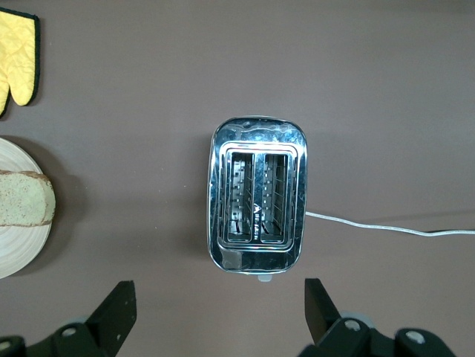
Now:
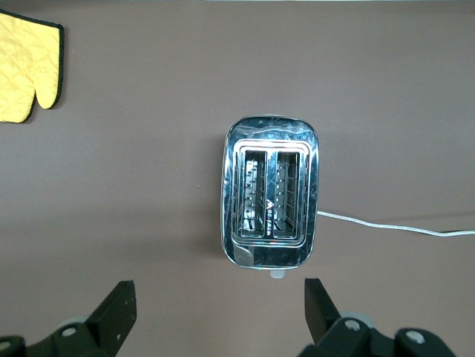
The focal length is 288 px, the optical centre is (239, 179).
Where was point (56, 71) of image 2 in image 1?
[31, 65]
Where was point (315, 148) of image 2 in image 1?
[304, 150]
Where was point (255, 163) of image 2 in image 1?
[243, 164]
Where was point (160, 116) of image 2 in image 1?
[144, 114]
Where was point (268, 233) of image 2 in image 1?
[255, 238]
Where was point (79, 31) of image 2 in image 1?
[57, 23]
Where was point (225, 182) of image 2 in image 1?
[211, 186]
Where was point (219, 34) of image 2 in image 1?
[205, 29]
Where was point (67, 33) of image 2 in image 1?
[44, 24]
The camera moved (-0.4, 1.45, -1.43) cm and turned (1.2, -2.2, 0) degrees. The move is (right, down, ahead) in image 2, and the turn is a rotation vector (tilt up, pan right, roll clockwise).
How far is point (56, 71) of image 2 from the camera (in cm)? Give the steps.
Same point in image 1: (31, 65)
Lens distortion: small
With the camera's turn undone = (31, 65) rotated by (-1.2, 2.2, 0) degrees = (49, 75)
Disparity in x = 49 − 56 = -7 px, too small to triangulate
Depth by eye ≈ 61.0 cm
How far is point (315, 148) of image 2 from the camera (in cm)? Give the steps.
Same point in image 1: (304, 150)
Lens distortion: small
With the camera's turn undone = (304, 150) rotated by (-1.2, 2.2, 0) degrees = (316, 156)
Disparity in y = 156 − 148 = 8 px, too small to triangulate
Depth by eye ≈ 46.2 cm
